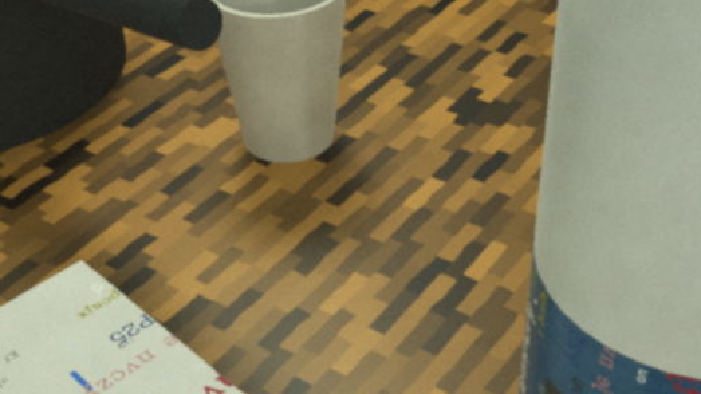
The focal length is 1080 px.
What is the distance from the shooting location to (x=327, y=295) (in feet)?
1.645

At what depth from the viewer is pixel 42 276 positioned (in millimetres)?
518

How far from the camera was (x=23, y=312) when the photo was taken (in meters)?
0.421

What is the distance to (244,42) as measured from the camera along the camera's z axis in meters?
0.531

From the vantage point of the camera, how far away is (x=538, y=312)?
0.940 feet

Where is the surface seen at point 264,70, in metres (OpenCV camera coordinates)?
(-0.043, -0.063, 0.540)

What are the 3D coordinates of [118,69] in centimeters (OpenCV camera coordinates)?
(-14.1, -7.8, 65.5)

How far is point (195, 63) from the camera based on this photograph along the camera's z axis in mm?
668

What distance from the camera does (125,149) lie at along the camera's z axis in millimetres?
599

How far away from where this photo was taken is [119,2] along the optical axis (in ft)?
1.491

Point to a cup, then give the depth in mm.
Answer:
[282, 48], 530 mm
